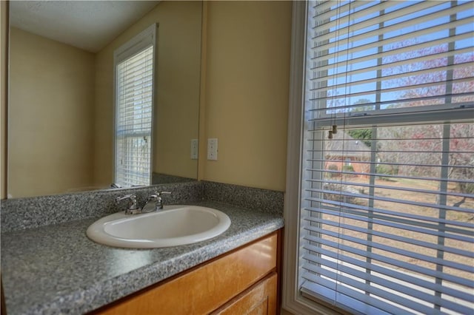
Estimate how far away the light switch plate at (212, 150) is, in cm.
133.3
